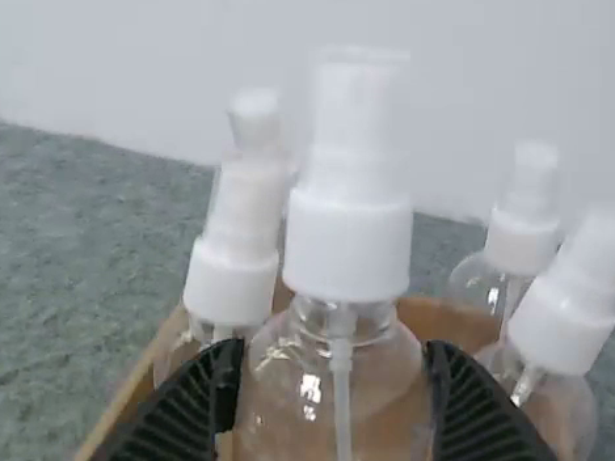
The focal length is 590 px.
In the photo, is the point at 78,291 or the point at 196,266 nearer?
the point at 196,266

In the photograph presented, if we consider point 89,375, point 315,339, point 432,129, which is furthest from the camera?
point 432,129

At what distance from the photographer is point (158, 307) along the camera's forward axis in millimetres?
308

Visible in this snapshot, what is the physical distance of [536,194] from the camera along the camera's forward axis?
16.5 centimetres

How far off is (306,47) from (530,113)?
5.54 inches

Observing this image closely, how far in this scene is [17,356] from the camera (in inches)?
10.98

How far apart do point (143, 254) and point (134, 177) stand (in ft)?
0.279

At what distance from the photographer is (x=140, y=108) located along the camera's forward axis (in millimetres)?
418

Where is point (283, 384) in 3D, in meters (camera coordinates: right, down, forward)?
(-0.004, 0.029, 0.111)

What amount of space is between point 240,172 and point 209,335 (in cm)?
4.6

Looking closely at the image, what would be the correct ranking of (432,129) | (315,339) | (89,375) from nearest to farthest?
1. (315,339)
2. (89,375)
3. (432,129)

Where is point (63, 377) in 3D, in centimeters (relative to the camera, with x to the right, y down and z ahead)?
(-10.6, 6.5, 27.0)

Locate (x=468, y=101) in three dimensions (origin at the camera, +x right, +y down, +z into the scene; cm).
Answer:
(9.6, -7.7, 34.8)

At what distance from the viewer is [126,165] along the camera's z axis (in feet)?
1.377

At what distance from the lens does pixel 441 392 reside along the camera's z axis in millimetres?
110

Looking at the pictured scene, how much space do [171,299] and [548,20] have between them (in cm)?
24.9

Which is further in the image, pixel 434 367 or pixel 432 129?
pixel 432 129

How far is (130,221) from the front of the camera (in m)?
0.368

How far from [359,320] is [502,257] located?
8.4 cm

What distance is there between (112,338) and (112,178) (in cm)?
14.9

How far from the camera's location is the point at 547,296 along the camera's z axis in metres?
0.134

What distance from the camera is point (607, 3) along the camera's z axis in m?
0.296

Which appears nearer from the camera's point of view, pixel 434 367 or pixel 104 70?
pixel 434 367
